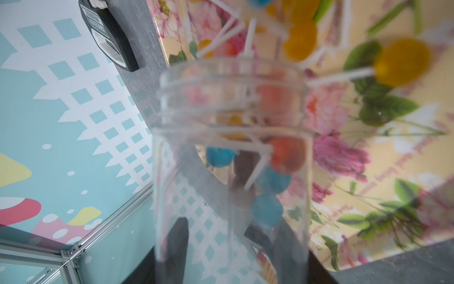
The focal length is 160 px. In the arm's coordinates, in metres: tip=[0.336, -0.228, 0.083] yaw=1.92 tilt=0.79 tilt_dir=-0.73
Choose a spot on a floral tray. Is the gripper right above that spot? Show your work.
Floral tray: at (382, 206)
Where the gripper would land: (285, 153)
Error right in the image ≈ 0.066 m
Error up in the image ≈ 0.003 m
Image right, in the arm's axes = (cos(yaw), sin(yaw)) = (cos(1.92), sin(1.92)) = (-0.342, 0.940)
Image up, in the arm's axes = (-sin(yaw), cos(yaw)) = (-0.940, -0.342)
Move = error right × image right + error up × image up = 0.066 × (-0.342, 0.940) + 0.003 × (-0.940, -0.342) = (-0.025, 0.061) m
Target = tip + move = (0.336, -0.228) + (-0.025, 0.061) = (0.311, -0.167) m
Length of the move = √((-0.025)² + 0.061²) = 0.066 m
Lined up (within 0.02 m)? 0.066 ≥ 0.02, so no
